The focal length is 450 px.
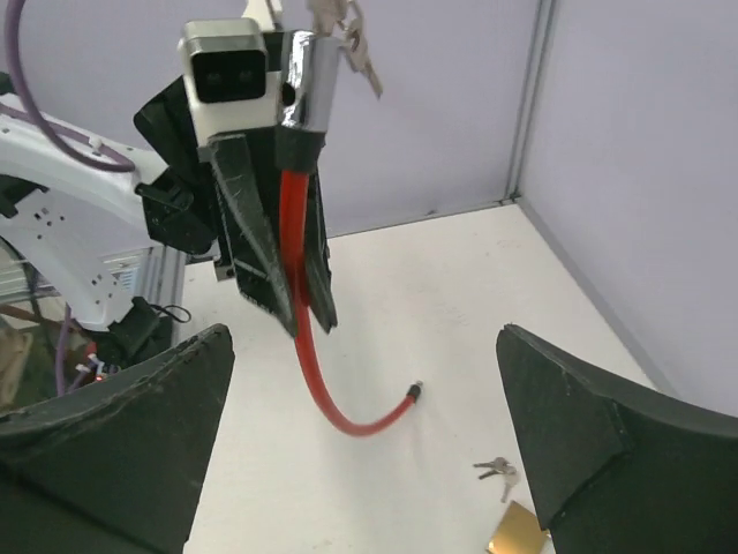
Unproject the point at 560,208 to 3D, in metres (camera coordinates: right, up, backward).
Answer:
(0.364, 0.138, -0.856)

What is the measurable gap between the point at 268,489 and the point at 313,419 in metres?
0.109

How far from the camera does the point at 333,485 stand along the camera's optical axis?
0.577 meters

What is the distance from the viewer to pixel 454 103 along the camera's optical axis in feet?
2.807

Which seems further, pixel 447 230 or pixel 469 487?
pixel 447 230

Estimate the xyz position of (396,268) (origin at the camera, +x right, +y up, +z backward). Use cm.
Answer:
(4.8, 2.2, -84.6)

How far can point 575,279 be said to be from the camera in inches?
31.59

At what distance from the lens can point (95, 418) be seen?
0.241 feet

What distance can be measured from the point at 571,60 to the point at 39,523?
0.874 meters

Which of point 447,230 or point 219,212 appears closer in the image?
point 219,212

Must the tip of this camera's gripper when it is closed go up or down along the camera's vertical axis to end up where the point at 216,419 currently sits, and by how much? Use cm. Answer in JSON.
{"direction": "down", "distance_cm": 2.3}

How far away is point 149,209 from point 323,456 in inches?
15.44

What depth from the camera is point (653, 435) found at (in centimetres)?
6.8

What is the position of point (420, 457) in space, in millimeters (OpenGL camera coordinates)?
(66, -236, -596)

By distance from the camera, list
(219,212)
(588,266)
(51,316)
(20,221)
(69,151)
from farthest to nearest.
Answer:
1. (51,316)
2. (588,266)
3. (20,221)
4. (69,151)
5. (219,212)

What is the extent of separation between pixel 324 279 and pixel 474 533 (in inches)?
17.13

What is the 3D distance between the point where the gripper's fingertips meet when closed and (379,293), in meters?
0.654

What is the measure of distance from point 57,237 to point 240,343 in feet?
1.032

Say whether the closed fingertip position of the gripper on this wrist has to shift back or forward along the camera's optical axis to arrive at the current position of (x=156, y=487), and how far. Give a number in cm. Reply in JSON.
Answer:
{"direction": "back", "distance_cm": 5.5}

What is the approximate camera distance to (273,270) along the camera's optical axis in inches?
9.52

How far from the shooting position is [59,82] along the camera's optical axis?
0.684 metres

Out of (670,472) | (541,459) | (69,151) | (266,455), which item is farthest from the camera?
(266,455)

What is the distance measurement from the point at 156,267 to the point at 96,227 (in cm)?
14.0

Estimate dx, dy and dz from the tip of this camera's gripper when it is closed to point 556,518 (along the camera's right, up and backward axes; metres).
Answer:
(0.044, -0.038, 0.046)

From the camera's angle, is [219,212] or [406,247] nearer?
[219,212]

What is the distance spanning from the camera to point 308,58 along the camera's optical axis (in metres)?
0.181

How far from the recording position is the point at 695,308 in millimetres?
585
